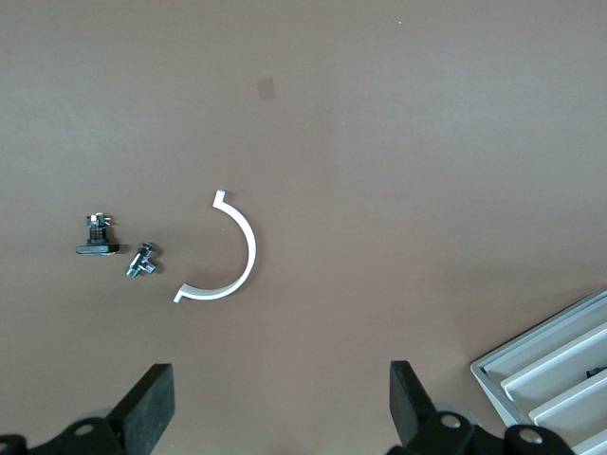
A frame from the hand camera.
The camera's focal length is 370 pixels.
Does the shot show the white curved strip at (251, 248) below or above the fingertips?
above
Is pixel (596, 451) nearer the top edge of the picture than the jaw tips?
no
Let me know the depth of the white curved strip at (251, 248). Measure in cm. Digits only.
58.0
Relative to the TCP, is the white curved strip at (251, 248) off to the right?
no
